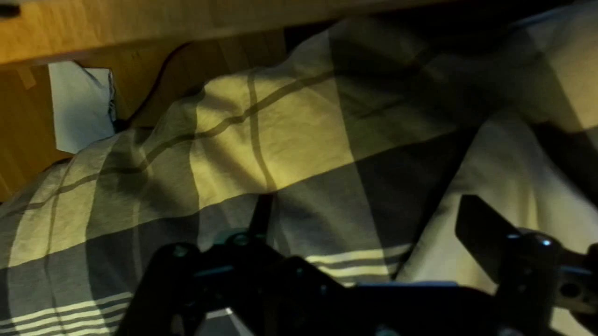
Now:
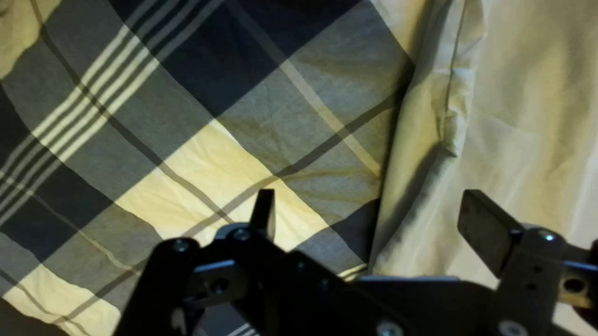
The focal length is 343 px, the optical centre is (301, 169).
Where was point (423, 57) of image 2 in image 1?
out of view
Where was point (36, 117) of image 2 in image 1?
[1, 315]
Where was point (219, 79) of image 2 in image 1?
out of view
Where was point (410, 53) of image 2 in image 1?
out of view
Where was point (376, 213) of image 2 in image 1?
out of view
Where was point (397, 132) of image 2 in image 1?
out of view
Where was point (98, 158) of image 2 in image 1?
out of view
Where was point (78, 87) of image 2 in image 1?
[36, 315]
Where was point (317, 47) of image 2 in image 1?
out of view
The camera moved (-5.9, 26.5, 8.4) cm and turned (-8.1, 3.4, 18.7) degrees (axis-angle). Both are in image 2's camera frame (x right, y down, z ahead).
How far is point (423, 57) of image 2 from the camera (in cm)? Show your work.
Same point in image 1: out of view, so can't triangulate
Depth: about 25.0 cm
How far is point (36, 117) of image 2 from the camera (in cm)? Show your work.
Same point in image 1: (1, 315)
Lens distortion: small
Corrected for the turn = (1, 315) rotated by (8.1, -3.4, -18.7) degrees = (41, 355)
Shift in y = 355 - 117 = 238 px
Pixels from centre = 355 - 169 = 186 px
Depth = (focal length * move down - pixels from centre * move ahead) / shift = (343 * 26.5 - 186 * 8.4) / 238 = (9089.5 - 1562.4) / 238 = 7527.1 / 238 = 31.6 cm
